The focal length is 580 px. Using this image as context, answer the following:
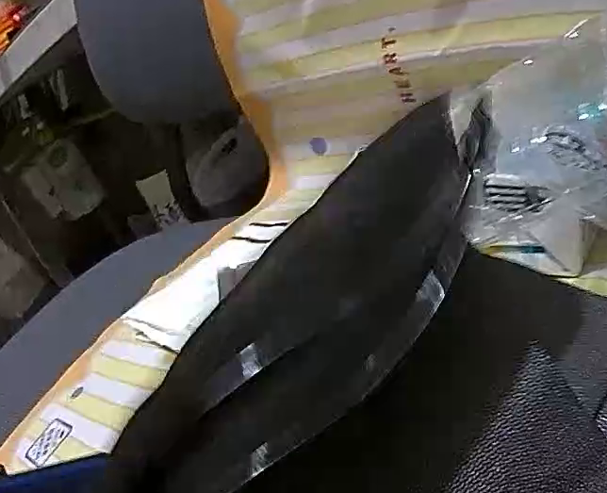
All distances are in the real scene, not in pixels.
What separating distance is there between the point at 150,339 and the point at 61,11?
1.886 ft

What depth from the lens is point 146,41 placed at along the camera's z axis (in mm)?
460

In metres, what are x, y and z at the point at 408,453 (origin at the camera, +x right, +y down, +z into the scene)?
(0.024, 0.049, 0.129)

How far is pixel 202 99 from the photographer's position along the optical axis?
46.1 cm

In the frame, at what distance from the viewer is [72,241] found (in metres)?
1.427

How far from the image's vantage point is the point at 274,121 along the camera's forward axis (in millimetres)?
440

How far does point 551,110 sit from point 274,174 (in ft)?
0.979

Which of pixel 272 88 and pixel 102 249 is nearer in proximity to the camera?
pixel 272 88

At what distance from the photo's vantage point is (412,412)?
0.135m

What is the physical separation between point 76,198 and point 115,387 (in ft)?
3.939

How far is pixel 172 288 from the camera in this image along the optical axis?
361mm

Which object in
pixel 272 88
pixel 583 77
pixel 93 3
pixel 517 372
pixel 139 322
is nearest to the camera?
pixel 517 372

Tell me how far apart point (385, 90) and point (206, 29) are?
15.6cm

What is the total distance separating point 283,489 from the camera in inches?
5.26

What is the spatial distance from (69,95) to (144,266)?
1.208m

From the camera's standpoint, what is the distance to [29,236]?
136.3 cm

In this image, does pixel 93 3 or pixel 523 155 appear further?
pixel 93 3

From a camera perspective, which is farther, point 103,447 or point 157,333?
point 157,333

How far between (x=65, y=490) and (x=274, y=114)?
32.0 cm

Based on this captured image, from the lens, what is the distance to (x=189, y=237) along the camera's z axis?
0.457 metres

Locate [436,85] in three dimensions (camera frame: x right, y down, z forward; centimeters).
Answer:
(7.4, -10.0, 34.0)

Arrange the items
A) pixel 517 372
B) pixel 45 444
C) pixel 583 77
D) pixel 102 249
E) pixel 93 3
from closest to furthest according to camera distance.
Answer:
pixel 517 372, pixel 583 77, pixel 45 444, pixel 93 3, pixel 102 249

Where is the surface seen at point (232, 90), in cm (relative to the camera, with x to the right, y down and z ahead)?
(-6.0, -12.1, 44.0)
